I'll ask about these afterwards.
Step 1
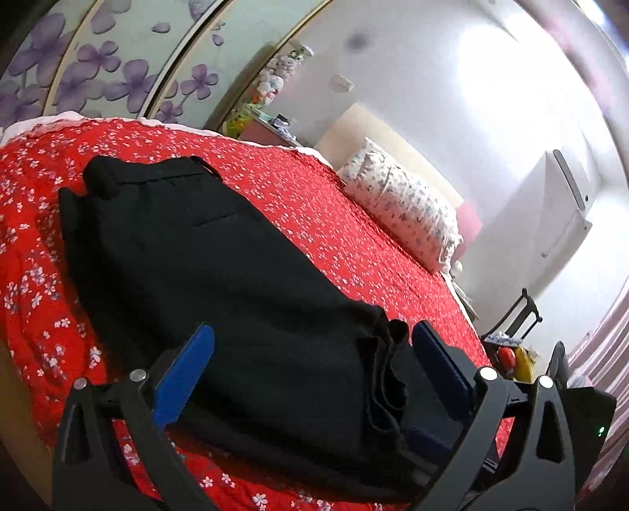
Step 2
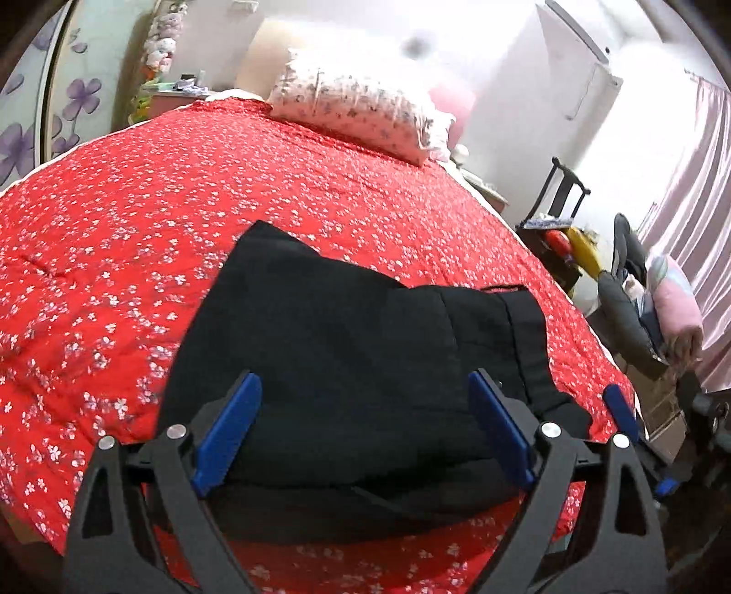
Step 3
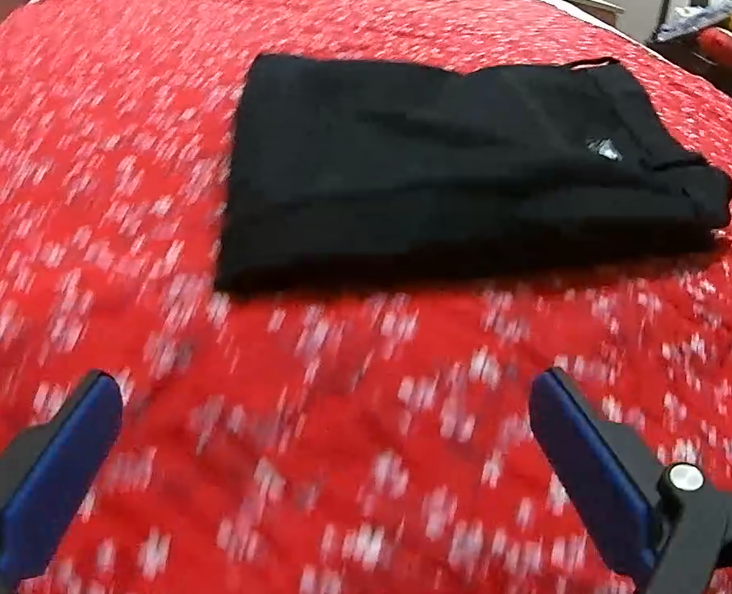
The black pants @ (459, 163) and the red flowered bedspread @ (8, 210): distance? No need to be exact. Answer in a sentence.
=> A string stretched from the black pants @ (459, 163) to the red flowered bedspread @ (8, 210) would measure 0.26 m.
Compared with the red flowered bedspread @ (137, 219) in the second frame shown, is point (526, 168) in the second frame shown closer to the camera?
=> No
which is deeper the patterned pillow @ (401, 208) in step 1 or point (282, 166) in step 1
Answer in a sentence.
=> Measured from the camera, the farther of the patterned pillow @ (401, 208) in step 1 and point (282, 166) in step 1 is the patterned pillow @ (401, 208) in step 1.
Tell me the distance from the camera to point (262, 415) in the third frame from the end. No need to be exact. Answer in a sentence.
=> The distance between the lens and point (262, 415) in the third frame from the end is 0.12 m.
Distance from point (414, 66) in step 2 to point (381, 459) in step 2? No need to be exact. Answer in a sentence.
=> The distance separating point (381, 459) in step 2 and point (414, 66) in step 2 is roughly 1.99 m.
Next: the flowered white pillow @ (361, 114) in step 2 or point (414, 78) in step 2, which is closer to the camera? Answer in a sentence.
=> Comparing the flowered white pillow @ (361, 114) in step 2 with point (414, 78) in step 2, the nearer to the camera is the flowered white pillow @ (361, 114) in step 2.
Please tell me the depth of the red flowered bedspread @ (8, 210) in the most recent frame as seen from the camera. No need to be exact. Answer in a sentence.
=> The red flowered bedspread @ (8, 210) in the most recent frame sits 0.24 m from the camera.
